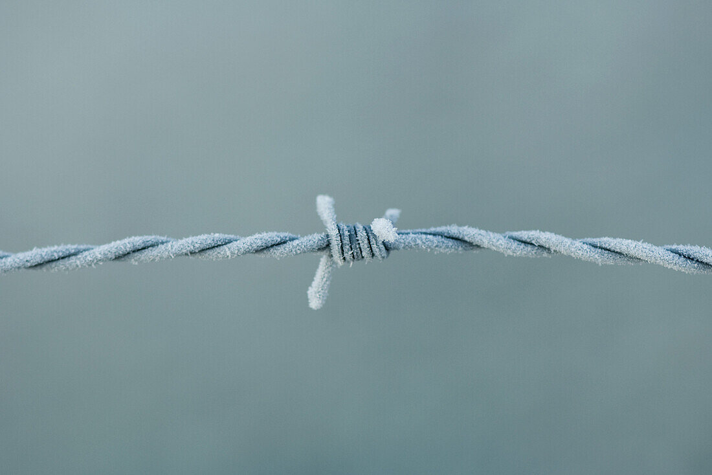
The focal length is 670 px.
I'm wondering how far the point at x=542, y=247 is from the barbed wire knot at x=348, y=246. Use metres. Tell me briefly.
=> approx 0.052 meters
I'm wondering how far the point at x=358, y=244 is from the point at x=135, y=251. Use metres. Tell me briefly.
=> approx 0.058 meters
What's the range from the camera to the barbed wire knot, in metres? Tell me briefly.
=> Maybe 0.174 meters.
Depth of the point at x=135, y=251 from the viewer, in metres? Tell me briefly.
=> 0.173 meters or so.
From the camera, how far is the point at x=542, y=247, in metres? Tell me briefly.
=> Roughly 0.179 meters.
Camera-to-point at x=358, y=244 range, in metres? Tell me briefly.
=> About 0.175 meters.
